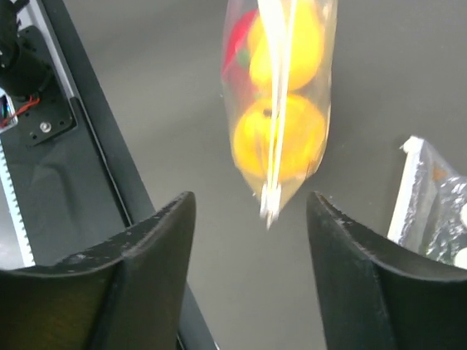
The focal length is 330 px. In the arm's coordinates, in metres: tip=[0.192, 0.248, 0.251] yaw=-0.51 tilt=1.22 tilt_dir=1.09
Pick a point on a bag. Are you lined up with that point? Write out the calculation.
Bag: at (460, 221)
Spot straight below the gripper: (269, 242)
Gap right in the image ≈ 0.171 m
Gap up in the image ≈ 0.010 m
Image right, in the arm's axes = (cos(yaw), sin(yaw)) = (cos(-0.51), sin(-0.51)) = (0.873, -0.488)
Image up, in the arm's axes = (-sin(yaw), cos(yaw)) = (0.488, 0.873)
Move = gap right · image right + gap up · image up = 0.171 · (0.873, -0.488) + 0.010 · (0.488, 0.873) = (0.154, -0.075) m
New position = tip + move = (0.192, 0.248) + (0.154, -0.075) = (0.346, 0.173) m
Distance to move = √(0.154² + (-0.075)²) = 0.171 m
Lined up (within 0.02 m)? 0.171 ≥ 0.02, so no
